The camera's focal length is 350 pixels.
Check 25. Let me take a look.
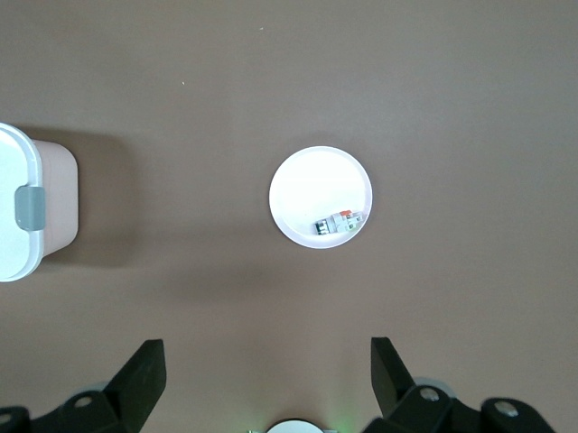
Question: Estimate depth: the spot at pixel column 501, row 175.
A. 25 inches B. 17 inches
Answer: A

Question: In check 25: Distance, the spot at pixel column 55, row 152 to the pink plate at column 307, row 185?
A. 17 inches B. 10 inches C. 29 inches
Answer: A

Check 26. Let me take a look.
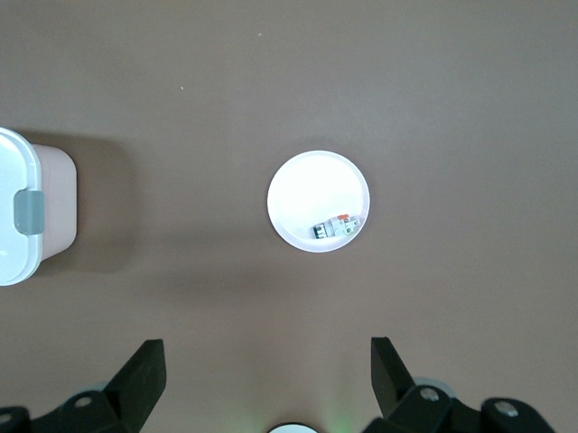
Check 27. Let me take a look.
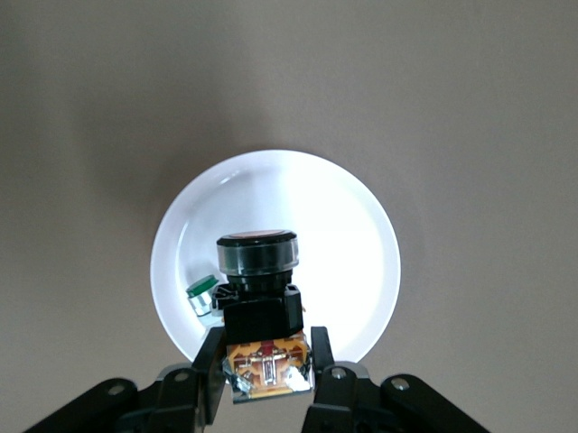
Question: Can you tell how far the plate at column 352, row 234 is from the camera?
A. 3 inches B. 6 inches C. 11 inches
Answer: C

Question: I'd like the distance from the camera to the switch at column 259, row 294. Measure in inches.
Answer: 5 inches

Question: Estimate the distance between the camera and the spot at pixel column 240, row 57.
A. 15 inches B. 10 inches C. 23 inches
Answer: B

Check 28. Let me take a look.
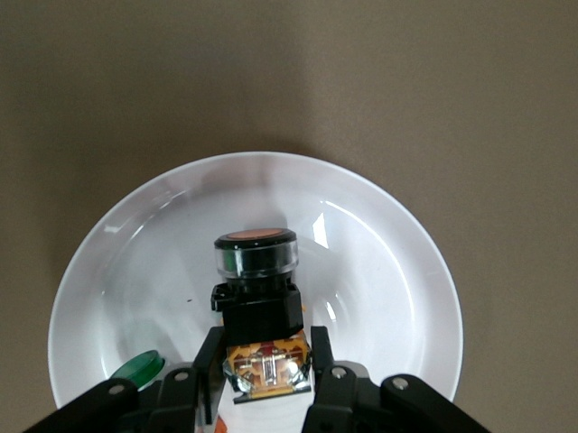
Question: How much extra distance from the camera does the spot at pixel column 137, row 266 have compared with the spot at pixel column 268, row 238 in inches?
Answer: 1 inch

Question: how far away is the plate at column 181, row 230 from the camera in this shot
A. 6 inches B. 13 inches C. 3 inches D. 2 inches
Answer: A

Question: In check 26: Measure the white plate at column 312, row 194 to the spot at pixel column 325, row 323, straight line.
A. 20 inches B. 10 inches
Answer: B

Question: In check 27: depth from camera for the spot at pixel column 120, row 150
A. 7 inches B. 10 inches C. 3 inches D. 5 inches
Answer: B

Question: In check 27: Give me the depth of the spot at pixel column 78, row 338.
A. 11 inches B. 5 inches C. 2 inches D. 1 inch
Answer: A

